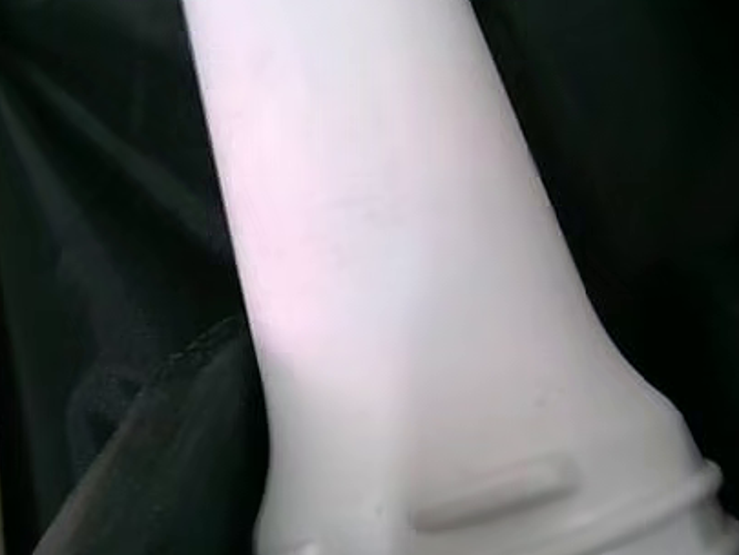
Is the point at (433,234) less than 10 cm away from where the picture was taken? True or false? True
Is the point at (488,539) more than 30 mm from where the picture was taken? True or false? True
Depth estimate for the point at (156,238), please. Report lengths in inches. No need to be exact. 4 in
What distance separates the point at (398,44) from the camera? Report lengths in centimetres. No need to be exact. 8 cm
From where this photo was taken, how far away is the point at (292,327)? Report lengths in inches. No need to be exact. 3 in
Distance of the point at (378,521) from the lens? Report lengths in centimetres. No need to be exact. 6 cm
